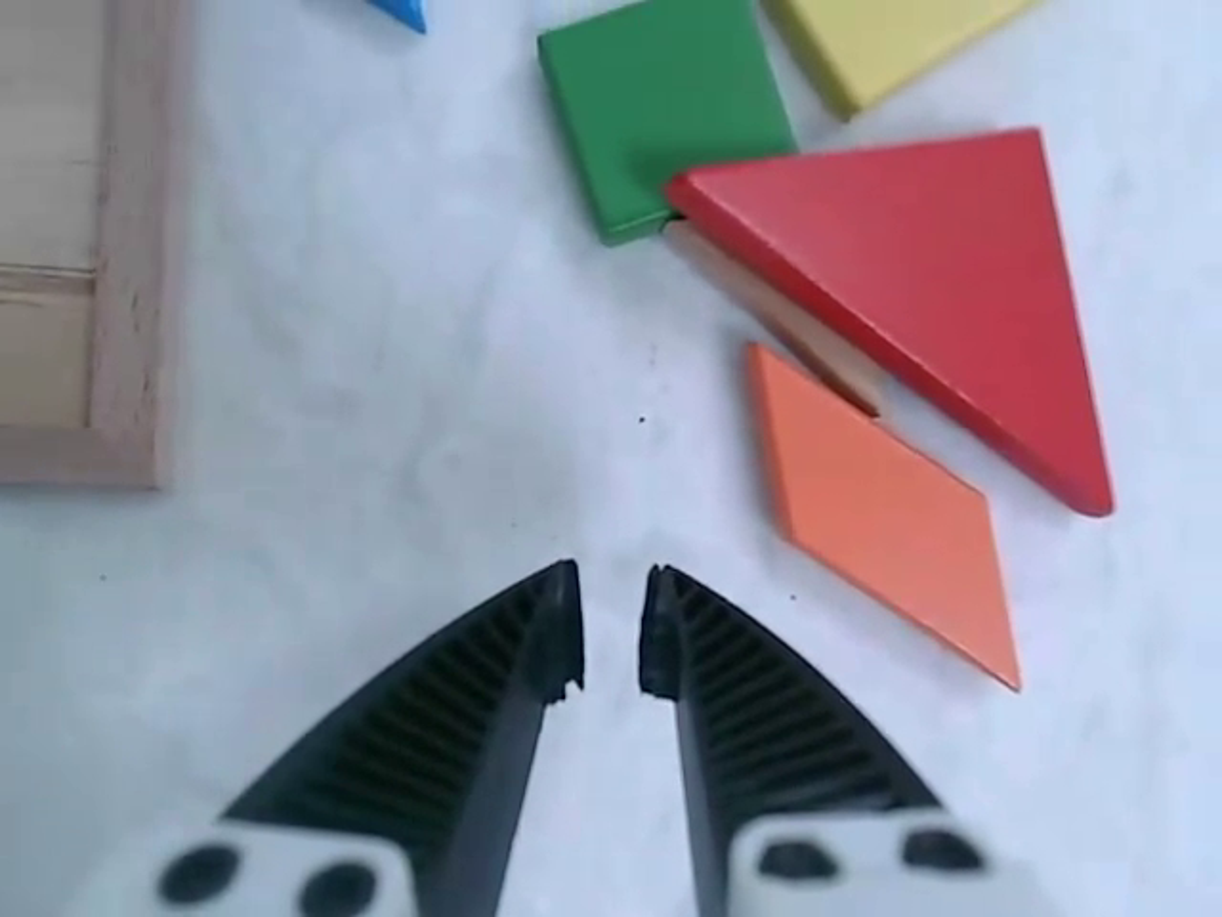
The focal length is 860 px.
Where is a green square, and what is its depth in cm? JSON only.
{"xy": [663, 86], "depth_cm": 14.0}
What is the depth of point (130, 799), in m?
0.146
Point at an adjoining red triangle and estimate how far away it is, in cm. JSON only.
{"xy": [923, 249], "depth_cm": 13.9}
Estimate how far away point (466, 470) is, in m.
0.148
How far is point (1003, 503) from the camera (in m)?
0.154
